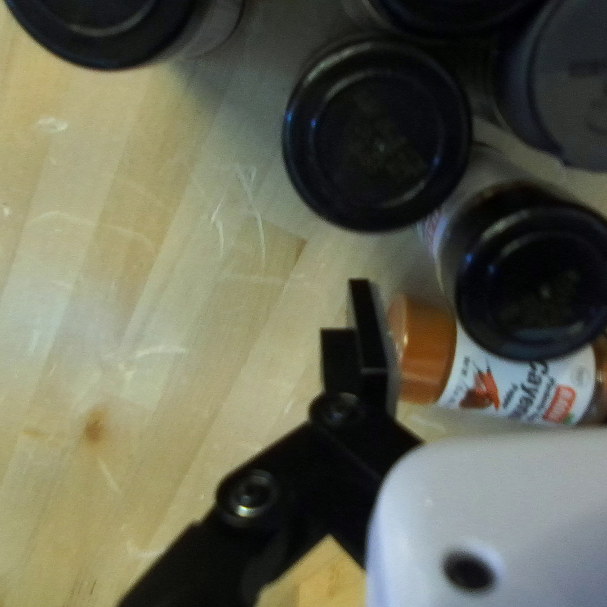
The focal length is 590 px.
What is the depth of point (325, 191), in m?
0.138
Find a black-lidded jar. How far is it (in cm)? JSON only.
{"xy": [378, 134], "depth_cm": 13.3}
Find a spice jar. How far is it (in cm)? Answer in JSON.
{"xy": [528, 249], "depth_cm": 14.5}
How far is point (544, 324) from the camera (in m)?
0.153
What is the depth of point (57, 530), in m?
0.324
